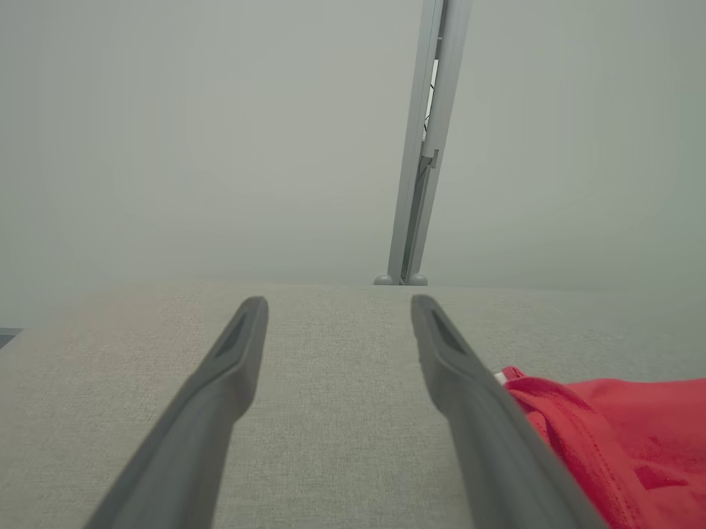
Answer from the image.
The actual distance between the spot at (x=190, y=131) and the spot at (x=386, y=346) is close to 54.9 cm.
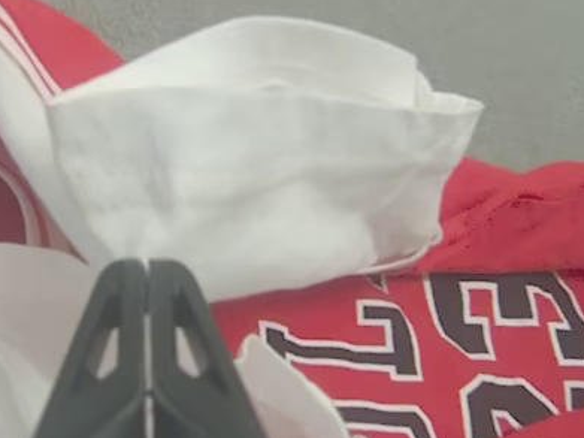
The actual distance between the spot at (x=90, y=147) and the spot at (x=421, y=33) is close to 31.7 cm.
